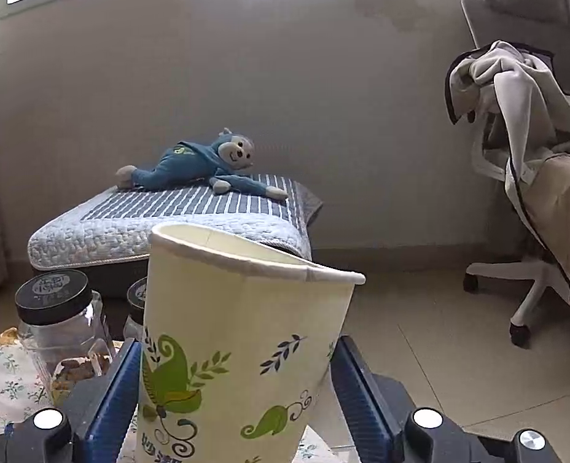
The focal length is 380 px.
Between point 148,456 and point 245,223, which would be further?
point 245,223

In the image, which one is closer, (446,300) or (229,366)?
(229,366)

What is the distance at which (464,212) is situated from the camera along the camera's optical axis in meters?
1.33

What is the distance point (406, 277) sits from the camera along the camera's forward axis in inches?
50.91

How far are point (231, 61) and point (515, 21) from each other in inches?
39.36

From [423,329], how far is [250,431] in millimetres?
1017

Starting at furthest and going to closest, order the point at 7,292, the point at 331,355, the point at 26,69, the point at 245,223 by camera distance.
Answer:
the point at 7,292 > the point at 26,69 > the point at 245,223 > the point at 331,355

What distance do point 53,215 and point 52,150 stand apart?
0.24m

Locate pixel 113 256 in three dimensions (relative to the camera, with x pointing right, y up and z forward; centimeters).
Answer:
(-31.0, -4.3, 63.8)

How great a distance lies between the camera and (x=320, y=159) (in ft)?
4.02

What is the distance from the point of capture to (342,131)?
1202 mm

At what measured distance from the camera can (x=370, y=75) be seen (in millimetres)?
1147

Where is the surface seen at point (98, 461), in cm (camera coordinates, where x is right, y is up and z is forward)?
(-3.9, -5.0, 6.4)

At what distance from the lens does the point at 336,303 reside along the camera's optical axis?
9.9 centimetres

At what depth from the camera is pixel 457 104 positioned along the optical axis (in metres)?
1.00

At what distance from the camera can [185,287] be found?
86 mm

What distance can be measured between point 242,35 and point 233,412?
3.918 feet

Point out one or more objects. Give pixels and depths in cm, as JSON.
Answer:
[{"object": "tilted paper cup", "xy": [234, 373], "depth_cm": 8.6}, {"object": "draped office chair", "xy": [554, 195], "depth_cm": 70.1}]
